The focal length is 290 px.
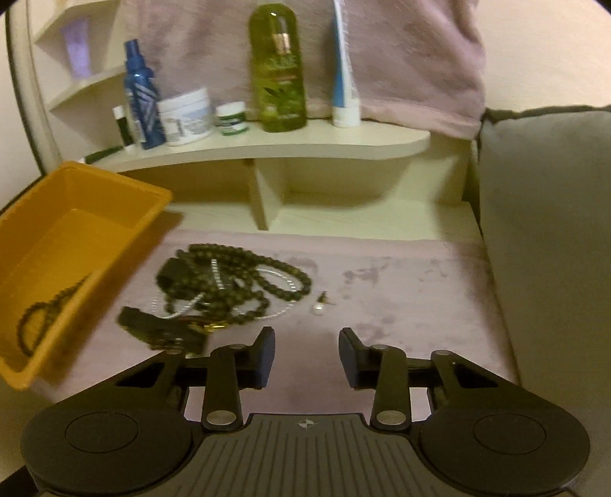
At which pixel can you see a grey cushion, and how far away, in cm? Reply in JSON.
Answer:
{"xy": [546, 213], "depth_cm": 13.8}

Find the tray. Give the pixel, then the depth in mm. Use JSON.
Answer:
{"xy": [74, 213], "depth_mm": 326}

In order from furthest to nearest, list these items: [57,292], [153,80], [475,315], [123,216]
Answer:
1. [123,216]
2. [153,80]
3. [57,292]
4. [475,315]

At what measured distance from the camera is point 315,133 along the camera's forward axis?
0.845 ft

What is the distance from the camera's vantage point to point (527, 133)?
165 mm

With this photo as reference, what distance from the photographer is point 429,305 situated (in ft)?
0.683

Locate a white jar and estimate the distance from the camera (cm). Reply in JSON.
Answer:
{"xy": [188, 116], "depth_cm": 27.5}

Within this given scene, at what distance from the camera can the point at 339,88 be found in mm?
240

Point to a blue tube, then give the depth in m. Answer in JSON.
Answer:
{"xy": [343, 74], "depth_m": 0.227}

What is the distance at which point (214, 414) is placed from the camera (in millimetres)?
54

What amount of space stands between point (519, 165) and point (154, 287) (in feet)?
1.114

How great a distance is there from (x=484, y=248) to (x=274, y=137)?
0.232m

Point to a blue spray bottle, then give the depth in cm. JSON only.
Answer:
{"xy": [141, 100], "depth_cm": 27.7}

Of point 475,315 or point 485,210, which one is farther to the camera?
point 485,210

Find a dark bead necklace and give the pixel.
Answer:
(43, 311)

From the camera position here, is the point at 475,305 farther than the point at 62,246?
No

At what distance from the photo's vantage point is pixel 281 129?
0.270 m

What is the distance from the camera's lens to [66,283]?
0.818ft

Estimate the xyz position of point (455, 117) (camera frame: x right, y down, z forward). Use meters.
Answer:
(0.152, -0.135, 0.244)

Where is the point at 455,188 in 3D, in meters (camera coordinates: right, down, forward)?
(0.182, -0.075, 0.314)

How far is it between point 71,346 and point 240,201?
0.274 metres

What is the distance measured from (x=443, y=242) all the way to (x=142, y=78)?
0.386m

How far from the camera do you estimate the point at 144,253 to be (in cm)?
30.2
